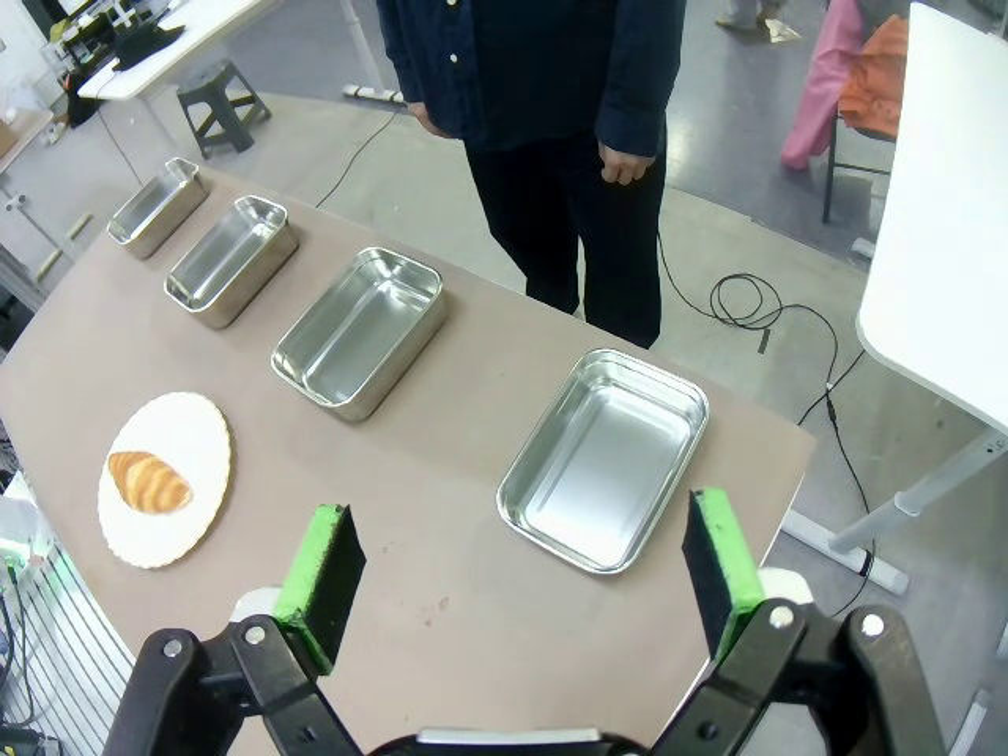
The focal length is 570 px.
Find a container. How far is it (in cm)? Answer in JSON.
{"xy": [602, 460], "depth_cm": 52.0}
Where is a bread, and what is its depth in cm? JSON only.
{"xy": [150, 481], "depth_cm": 55.6}
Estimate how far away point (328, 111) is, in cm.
250.2
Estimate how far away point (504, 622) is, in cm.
46.2
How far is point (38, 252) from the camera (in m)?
2.47
